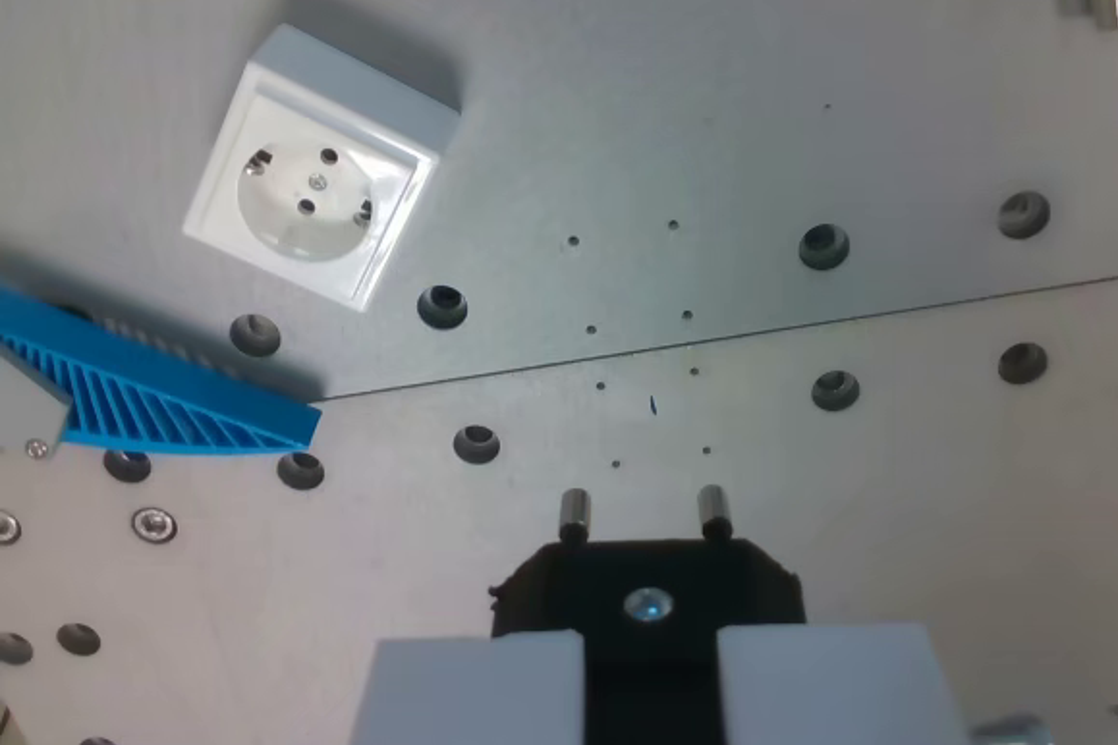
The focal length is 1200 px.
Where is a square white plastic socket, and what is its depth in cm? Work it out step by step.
Location: (329, 149)
Opposite edges: (265, 268), (366, 66)
Size in pixels = √((366 - 265)² + (268 - 66)²) = 226 px
Physical size ≈ 7.1 cm
Depth = focal length · physical size / size in pixels = 1200 · 7.1 / 226 = 37.7 cm
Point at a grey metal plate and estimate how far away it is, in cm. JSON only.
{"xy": [736, 55], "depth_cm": 38.8}
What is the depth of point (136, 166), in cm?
40.2
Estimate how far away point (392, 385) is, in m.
0.443
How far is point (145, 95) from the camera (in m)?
0.391
